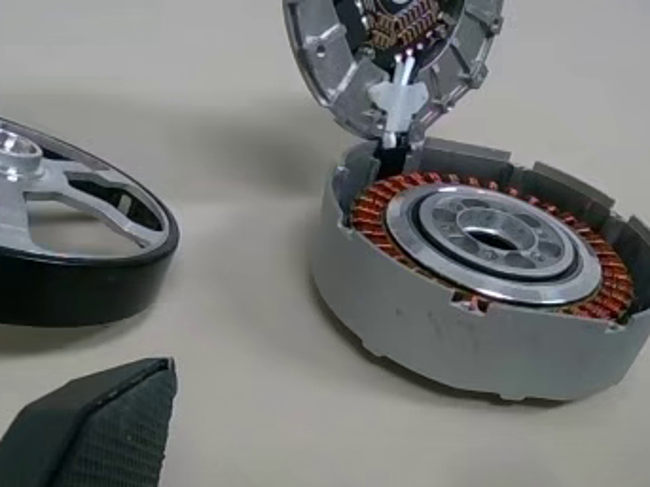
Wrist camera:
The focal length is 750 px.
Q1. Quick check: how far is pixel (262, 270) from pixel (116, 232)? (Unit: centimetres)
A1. Roughly 4 centimetres.

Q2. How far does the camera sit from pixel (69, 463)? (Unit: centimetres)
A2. Approximately 7 centimetres.

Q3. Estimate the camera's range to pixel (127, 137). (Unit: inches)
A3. It's 10 inches away.

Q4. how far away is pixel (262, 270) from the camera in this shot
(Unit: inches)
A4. 8 inches, roughly.

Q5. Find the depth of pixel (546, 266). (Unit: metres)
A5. 0.19 metres from the camera.

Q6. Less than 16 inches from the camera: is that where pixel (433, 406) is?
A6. Yes.

